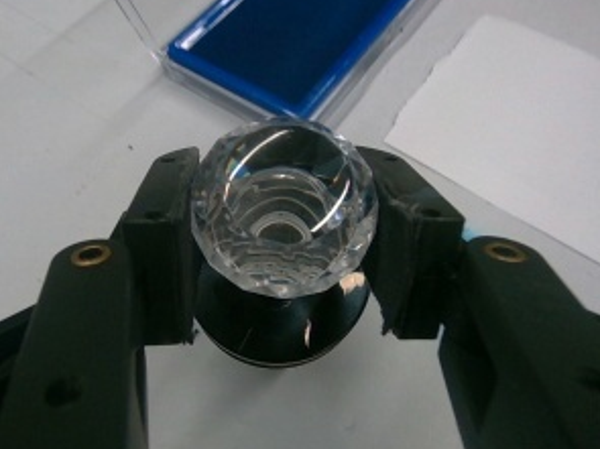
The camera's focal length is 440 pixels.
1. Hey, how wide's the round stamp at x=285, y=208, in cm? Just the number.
3.7
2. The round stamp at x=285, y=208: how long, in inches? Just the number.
2.5
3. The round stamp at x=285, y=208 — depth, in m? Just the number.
0.101
